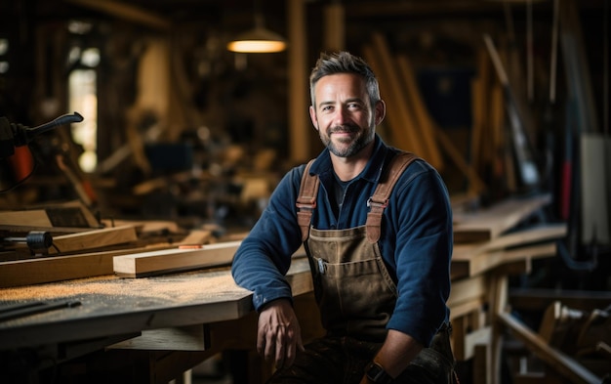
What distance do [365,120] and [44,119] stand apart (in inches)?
285

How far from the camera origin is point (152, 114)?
1148 centimetres

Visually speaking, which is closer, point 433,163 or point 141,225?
point 141,225

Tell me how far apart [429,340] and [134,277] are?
41.6 inches

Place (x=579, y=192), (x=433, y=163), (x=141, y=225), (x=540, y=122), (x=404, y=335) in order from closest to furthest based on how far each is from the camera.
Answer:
(x=404, y=335)
(x=141, y=225)
(x=579, y=192)
(x=433, y=163)
(x=540, y=122)

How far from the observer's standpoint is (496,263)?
14.0 ft

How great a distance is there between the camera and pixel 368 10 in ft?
34.8

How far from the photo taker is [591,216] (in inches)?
227

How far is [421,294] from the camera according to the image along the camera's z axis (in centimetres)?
241

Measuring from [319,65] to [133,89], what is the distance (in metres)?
9.18

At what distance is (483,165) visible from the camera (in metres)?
7.97

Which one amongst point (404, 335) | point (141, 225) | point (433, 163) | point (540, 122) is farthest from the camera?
point (540, 122)

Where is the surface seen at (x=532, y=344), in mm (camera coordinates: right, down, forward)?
(1151, 772, 4039)

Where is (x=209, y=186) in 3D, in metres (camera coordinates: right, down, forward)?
(-0.91, -0.06, 7.50)

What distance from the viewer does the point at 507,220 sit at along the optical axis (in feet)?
15.8

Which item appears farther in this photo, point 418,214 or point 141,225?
point 141,225

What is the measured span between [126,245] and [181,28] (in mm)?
9896

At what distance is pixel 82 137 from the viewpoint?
38.6 ft

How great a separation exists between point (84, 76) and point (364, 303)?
32.7 ft

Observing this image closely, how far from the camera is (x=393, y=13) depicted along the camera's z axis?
10.5 m

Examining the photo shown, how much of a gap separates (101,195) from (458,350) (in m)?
4.06

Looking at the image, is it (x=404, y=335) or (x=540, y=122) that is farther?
(x=540, y=122)

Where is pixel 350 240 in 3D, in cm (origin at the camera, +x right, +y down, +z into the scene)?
(15, 16, 268)
